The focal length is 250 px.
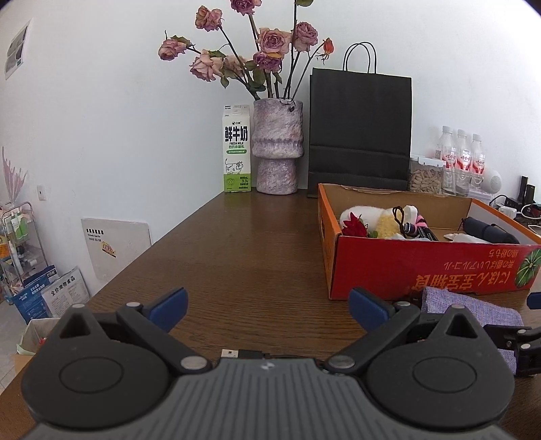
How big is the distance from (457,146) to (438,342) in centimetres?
77.0

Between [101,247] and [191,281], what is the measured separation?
97.5 centimetres

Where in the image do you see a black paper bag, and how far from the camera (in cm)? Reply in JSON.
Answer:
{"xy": [360, 129], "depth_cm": 54.9}

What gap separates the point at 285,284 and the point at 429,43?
0.812 metres

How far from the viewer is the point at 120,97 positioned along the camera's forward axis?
0.726 metres

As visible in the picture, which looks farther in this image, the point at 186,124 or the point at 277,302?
the point at 186,124

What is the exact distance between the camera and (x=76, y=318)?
0.070 metres

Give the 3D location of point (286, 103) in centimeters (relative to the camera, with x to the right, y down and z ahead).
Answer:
(4.3, -29.1, 54.8)

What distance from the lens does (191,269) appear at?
30.1 cm

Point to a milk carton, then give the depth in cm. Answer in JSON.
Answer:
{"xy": [236, 148], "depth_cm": 63.3}

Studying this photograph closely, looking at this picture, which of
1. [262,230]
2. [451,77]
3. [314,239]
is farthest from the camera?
[451,77]

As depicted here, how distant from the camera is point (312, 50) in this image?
1.918ft

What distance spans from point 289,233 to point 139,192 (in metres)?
0.682

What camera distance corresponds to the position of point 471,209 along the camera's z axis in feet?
1.271

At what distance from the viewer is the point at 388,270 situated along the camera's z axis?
0.219 meters

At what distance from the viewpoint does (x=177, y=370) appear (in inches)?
2.16

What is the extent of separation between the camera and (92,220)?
3.064 ft

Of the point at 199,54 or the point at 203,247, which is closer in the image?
the point at 203,247

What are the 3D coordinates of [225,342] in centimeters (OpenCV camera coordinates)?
(-3.6, 9.6, 19.3)
